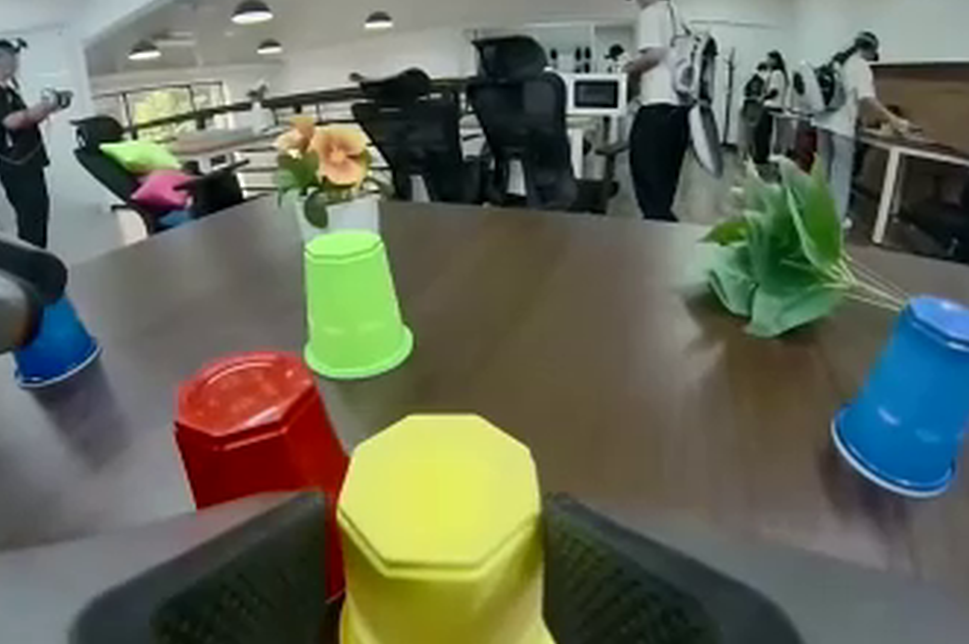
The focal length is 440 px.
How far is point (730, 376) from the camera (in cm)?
24.1
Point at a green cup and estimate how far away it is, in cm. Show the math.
Position in the image: (355, 326)
Opposite edges: (308, 305), (396, 305)
Size in pixels = 396 - 308 = 88 px
Physical size ≈ 5.4 cm
Depth = focal length * physical size / size in pixels = 440 * 5.4 / 88 = 27.0 cm
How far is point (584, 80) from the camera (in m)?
2.35
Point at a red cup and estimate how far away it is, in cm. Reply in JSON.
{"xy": [250, 414], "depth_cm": 12.5}
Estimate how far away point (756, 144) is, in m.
4.40
